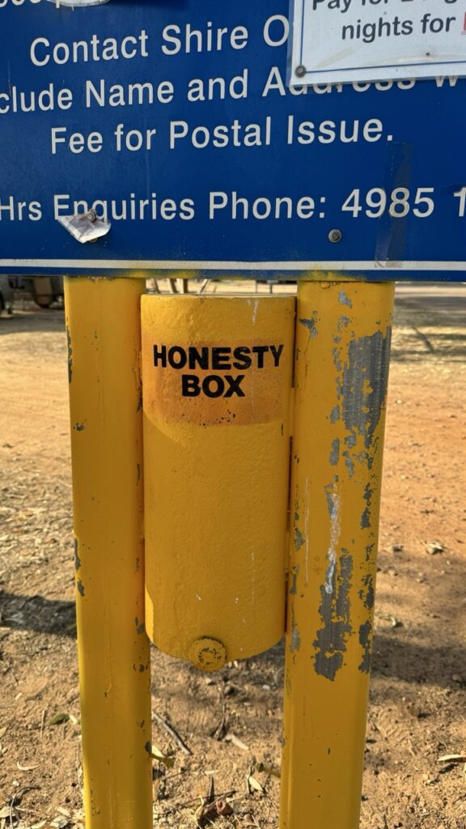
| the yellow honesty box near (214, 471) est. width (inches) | 5.8 |
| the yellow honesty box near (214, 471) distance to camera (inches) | 37.6 |
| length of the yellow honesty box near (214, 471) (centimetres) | 38.0 |
